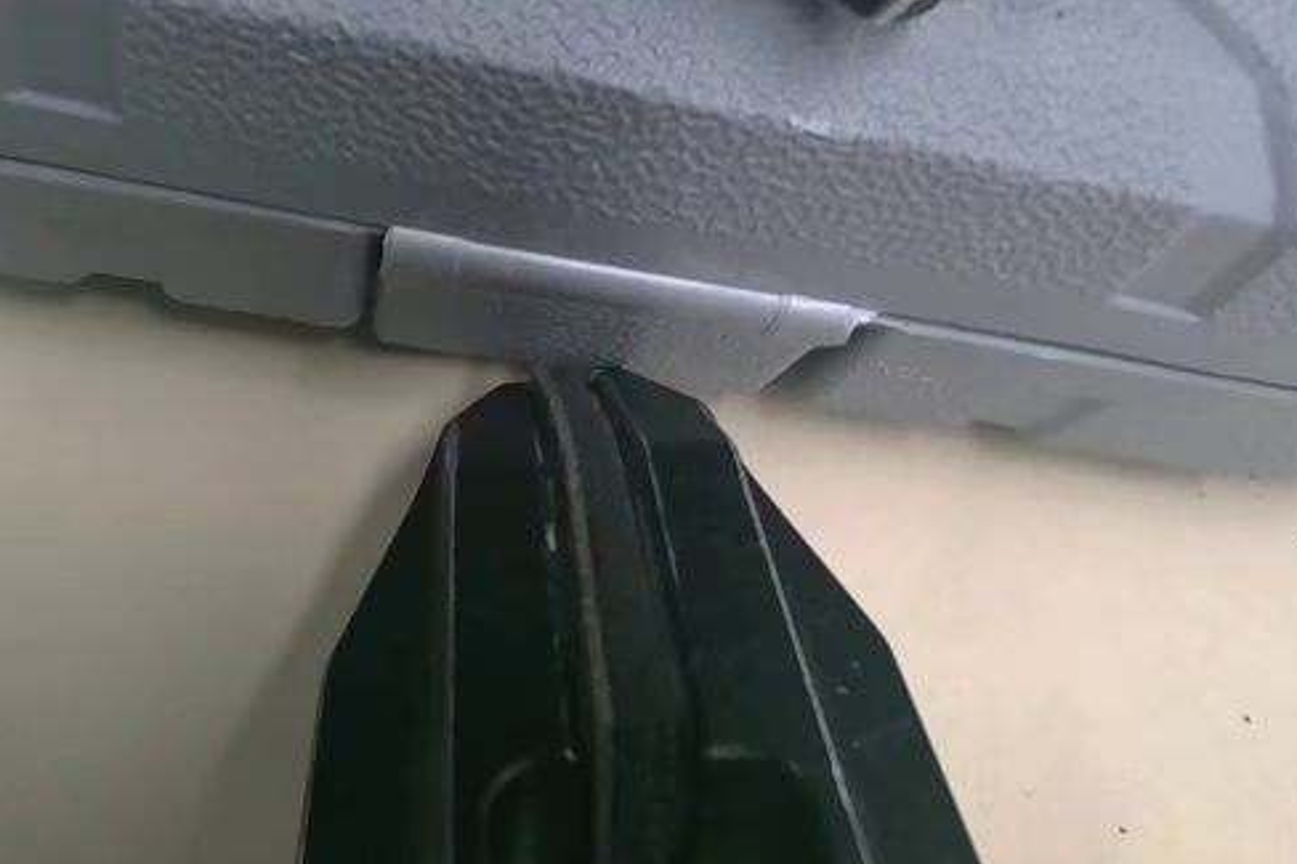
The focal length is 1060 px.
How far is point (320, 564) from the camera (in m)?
0.094
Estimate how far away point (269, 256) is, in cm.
8.2
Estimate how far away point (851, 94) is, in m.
0.071
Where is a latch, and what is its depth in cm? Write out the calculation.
Pixel: (588, 317)
Endpoints: (375, 282), (805, 357)
Apparent size = sqrt((805 - 375)^2 + (357 - 282)^2) = 436 px
Real size: about 3.6 cm
Distance from the camera = focal length * real size / apparent size = 1060 * 3.6 / 436 = 8.8 cm
